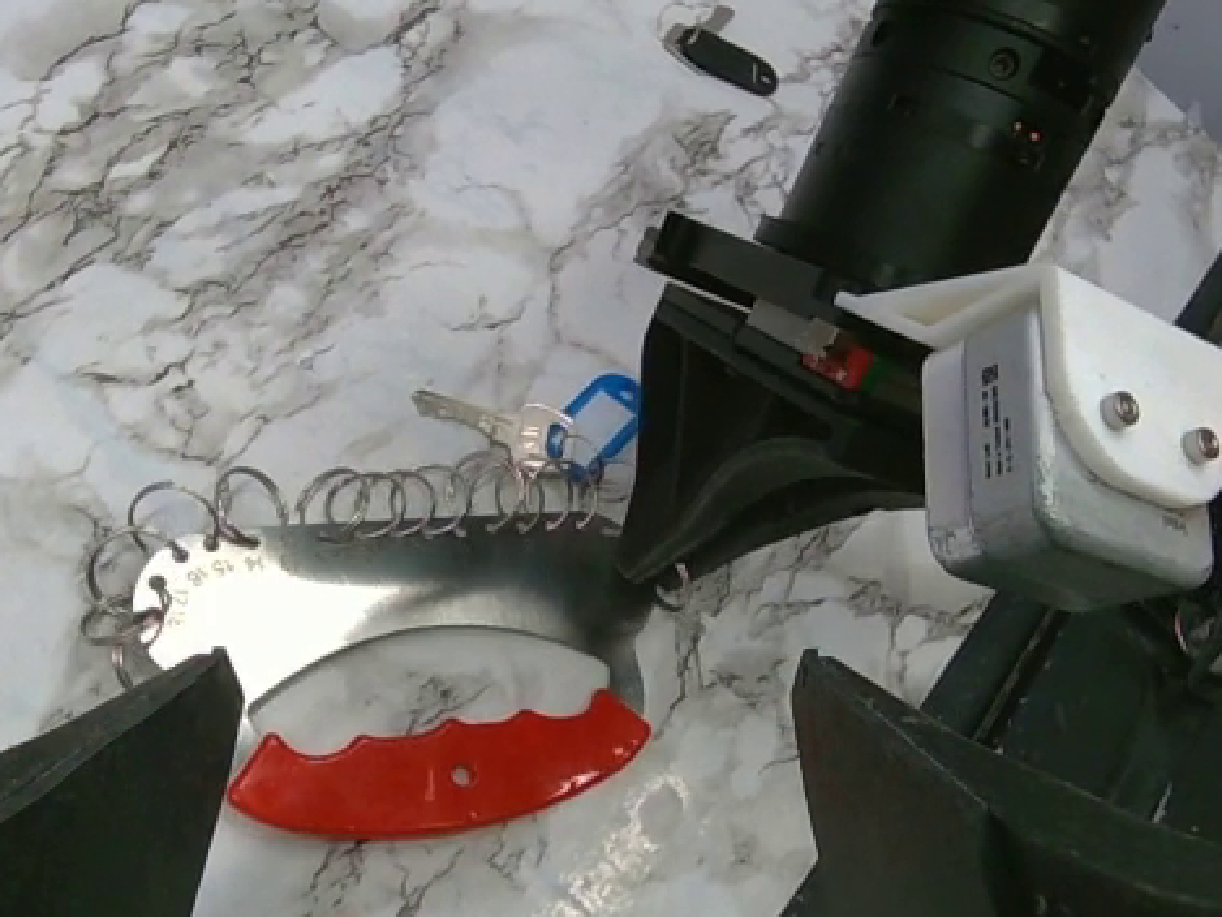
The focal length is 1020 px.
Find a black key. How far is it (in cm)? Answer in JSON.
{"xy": [725, 53], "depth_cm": 44.1}
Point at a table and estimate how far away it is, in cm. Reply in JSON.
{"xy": [746, 894], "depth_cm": 29.0}
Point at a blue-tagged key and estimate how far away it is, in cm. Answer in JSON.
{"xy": [592, 415], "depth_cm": 33.8}
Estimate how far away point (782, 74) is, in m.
0.456
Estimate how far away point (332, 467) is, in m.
0.298
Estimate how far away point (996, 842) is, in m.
0.084
